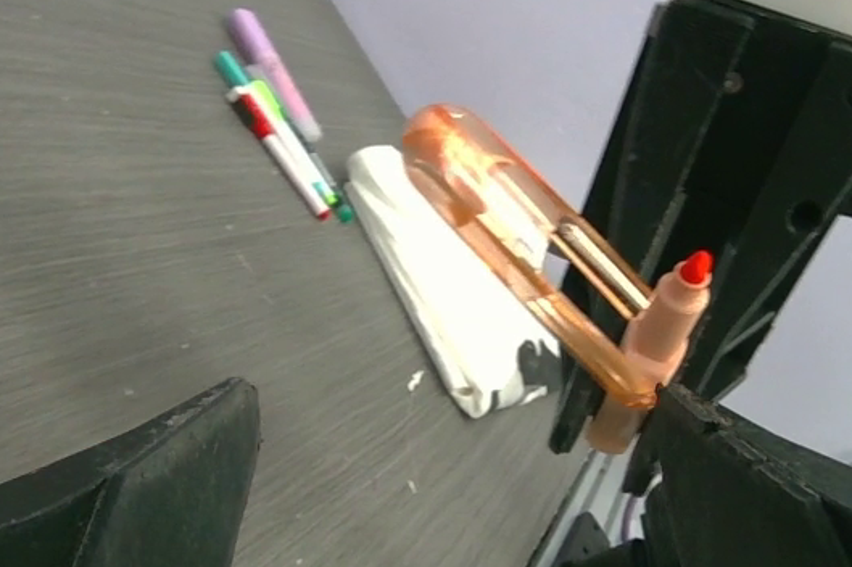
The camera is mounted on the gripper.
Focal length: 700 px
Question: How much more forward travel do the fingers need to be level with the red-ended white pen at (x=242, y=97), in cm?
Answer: 35.0 cm

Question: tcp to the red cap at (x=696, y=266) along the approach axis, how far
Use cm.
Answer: 1.5 cm

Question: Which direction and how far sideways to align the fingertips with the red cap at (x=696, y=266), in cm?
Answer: right: 4.9 cm

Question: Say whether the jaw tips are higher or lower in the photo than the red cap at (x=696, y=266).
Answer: lower

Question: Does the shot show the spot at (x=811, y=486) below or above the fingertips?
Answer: below

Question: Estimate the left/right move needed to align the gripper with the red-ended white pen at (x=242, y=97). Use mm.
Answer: left: 156 mm

